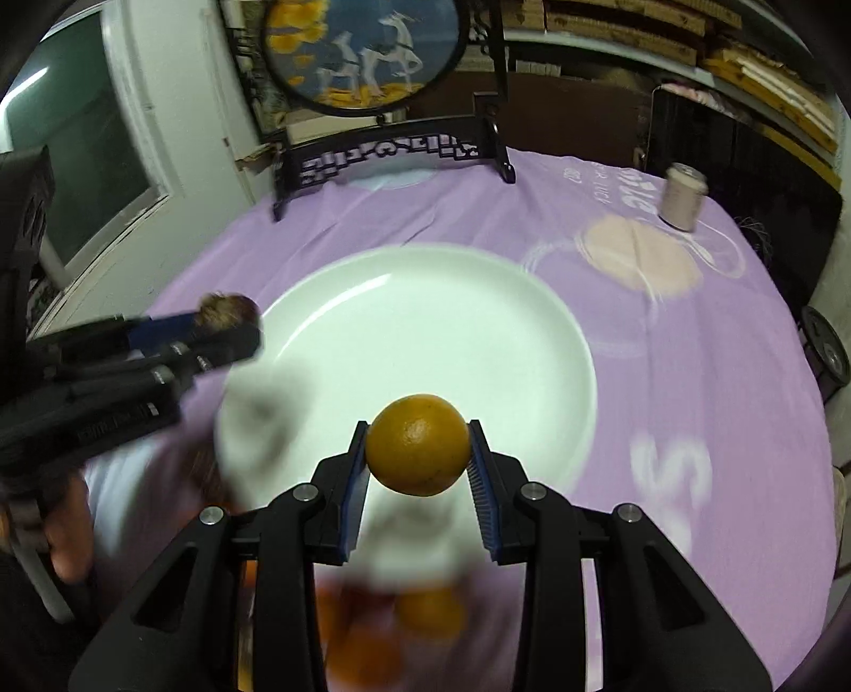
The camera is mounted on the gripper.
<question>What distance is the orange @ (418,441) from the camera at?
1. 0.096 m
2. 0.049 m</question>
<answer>1</answer>
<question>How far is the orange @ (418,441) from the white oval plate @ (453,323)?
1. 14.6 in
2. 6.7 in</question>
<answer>2</answer>
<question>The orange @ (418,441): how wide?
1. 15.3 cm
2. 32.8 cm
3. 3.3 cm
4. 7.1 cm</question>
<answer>3</answer>
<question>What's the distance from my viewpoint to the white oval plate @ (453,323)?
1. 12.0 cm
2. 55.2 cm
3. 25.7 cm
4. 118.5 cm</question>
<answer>3</answer>
